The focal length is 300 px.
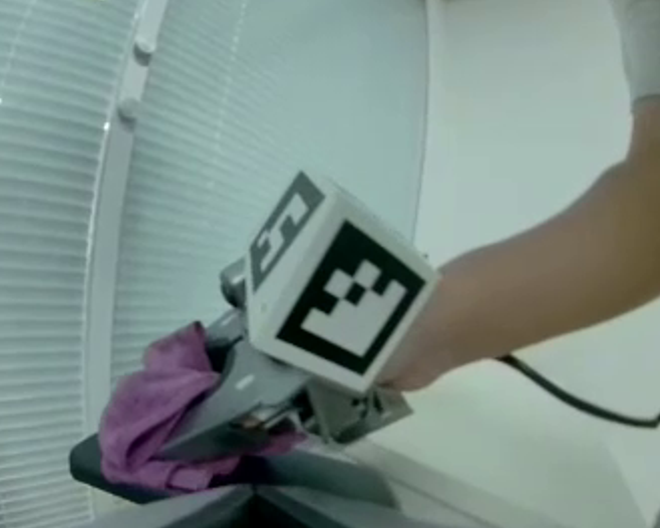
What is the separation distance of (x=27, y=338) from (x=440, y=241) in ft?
4.346

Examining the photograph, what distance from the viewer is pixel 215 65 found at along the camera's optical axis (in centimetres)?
51.0

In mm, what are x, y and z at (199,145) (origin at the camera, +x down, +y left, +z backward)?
(-216, 213, -496)

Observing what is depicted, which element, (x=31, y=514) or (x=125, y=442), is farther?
(x=31, y=514)

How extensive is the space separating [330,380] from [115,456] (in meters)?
0.133

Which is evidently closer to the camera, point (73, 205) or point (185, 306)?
point (73, 205)

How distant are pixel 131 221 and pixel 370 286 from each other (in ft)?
1.384

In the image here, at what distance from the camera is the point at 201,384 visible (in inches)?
6.11

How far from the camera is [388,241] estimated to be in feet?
0.403

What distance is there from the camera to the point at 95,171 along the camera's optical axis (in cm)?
35.0

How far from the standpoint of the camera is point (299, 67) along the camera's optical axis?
0.692 meters

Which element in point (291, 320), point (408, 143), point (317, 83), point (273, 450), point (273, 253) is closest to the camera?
point (291, 320)

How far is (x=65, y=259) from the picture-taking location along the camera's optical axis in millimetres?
316

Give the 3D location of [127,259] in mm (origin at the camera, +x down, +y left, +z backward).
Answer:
(-19, 299, -393)

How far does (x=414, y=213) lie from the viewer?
4.257 ft

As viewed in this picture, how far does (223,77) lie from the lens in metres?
0.527

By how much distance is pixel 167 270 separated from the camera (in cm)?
45.2

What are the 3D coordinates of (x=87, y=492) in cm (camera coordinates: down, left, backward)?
(38.4, 40.0, -30.7)

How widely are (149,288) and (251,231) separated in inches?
9.42

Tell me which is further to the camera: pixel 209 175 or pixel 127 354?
pixel 209 175

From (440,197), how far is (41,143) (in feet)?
4.333

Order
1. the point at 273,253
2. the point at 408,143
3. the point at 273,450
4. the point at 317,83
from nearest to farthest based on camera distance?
1. the point at 273,253
2. the point at 273,450
3. the point at 317,83
4. the point at 408,143

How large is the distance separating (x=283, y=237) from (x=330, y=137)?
73.4 centimetres
